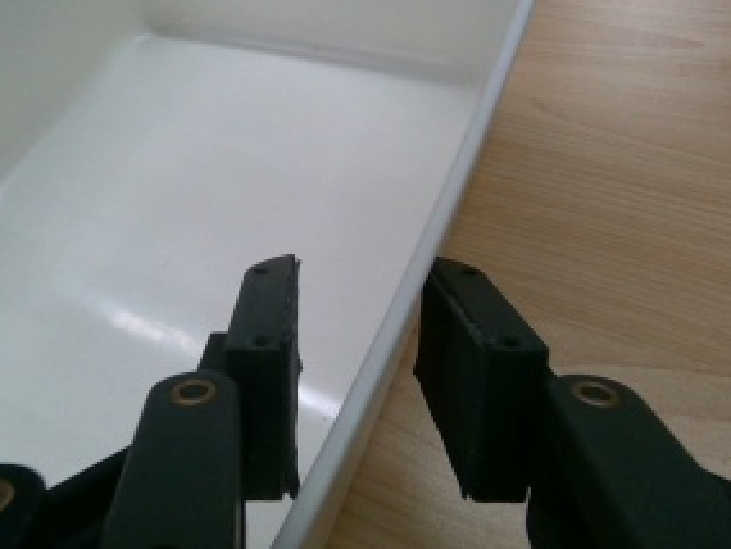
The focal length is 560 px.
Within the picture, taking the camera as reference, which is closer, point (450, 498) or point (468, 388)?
point (468, 388)

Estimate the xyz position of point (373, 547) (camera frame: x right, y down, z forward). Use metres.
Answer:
(0.002, 0.070, 0.144)

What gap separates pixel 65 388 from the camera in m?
0.17

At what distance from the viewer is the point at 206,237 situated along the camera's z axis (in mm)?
201

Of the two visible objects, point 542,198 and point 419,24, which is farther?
point 419,24

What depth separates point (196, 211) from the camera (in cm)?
20.8

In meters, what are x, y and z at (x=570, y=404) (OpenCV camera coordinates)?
(0.025, 0.016, 0.071)

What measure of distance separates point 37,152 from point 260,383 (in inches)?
8.15

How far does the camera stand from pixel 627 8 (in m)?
0.26

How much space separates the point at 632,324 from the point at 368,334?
0.08m

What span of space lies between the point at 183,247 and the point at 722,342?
0.17 meters

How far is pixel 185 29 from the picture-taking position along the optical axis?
26.3 centimetres

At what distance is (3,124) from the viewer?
0.694 ft

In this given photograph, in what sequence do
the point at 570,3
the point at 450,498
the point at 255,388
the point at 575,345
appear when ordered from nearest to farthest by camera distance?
the point at 255,388 → the point at 450,498 → the point at 575,345 → the point at 570,3

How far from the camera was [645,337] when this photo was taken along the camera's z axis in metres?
0.17

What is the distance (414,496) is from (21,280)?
0.16 metres

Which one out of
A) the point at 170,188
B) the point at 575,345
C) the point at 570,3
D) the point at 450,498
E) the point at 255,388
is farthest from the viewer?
the point at 570,3

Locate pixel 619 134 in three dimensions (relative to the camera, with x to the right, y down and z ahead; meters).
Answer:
(0.094, -0.052, 0.217)

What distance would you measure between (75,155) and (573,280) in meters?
0.20

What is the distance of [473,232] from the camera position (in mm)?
196

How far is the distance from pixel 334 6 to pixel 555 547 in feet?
0.73

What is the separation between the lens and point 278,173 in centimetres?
21.6

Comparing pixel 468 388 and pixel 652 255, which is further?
pixel 652 255
